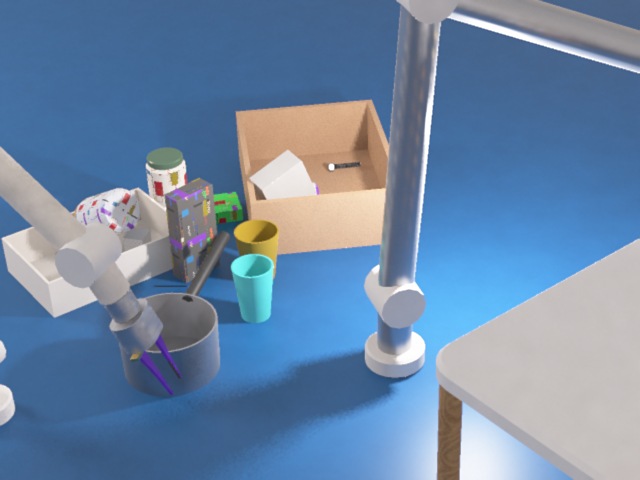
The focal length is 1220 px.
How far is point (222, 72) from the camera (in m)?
3.129
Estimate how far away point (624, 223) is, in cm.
245.5
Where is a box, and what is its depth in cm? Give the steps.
Location: (283, 179)
Endpoints: (258, 194), (305, 170)
Apparent size = √((305 - 258)² + (194 - 170)²) = 53 px
Physical size ≈ 10.6 cm
Distance = focal length · physical size / apparent size = 1220 · 10.6 / 53 = 244.0 cm
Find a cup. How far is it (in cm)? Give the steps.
Location: (253, 286)
Endpoints: (252, 254), (252, 322)
Apparent size = 322 - 254 = 68 px
Physical size ≈ 12.3 cm
Distance = focal length · physical size / apparent size = 1220 · 12.3 / 68 = 220.7 cm
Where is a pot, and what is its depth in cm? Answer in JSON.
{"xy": [180, 332], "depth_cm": 217.5}
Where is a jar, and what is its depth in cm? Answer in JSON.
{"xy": [110, 210], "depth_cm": 229.8}
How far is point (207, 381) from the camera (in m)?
2.069
